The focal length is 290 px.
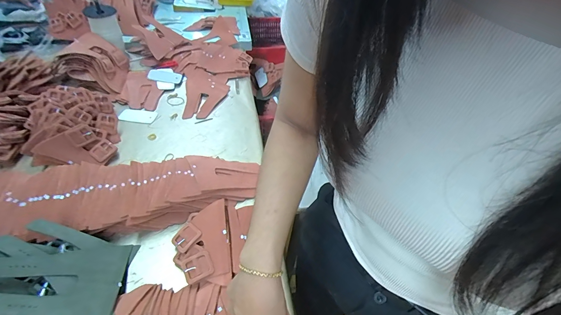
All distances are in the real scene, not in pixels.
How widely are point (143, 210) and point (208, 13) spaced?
3.514 ft

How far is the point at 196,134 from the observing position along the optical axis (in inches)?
31.60

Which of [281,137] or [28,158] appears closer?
[281,137]

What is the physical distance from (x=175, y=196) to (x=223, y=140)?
9.61 inches

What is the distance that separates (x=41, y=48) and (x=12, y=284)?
0.98 meters

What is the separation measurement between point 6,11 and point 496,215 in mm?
1680

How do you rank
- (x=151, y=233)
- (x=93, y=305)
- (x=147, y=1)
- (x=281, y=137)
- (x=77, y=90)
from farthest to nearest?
(x=147, y=1)
(x=77, y=90)
(x=151, y=233)
(x=93, y=305)
(x=281, y=137)

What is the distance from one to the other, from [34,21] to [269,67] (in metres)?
0.97

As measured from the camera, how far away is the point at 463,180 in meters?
0.18

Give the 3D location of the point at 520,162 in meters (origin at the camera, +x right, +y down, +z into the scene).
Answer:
(0.130, 0.002, 0.158)

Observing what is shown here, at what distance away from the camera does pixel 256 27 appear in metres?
1.78

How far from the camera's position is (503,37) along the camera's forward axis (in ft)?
0.49

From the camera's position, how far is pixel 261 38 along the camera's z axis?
177.6cm

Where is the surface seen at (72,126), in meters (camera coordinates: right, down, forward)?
(-0.489, -0.072, 0.687)

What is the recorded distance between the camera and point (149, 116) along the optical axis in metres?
0.84

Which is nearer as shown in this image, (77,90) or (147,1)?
(77,90)

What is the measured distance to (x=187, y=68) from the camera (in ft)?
3.31

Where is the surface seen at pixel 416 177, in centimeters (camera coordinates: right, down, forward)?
(9.5, 1.4, 20.5)

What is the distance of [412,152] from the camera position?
0.658 feet

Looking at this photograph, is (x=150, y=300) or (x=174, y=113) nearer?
(x=150, y=300)

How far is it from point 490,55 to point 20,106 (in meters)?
0.96

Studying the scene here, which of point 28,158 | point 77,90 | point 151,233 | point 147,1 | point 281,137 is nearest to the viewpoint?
point 281,137

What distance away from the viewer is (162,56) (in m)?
0.98
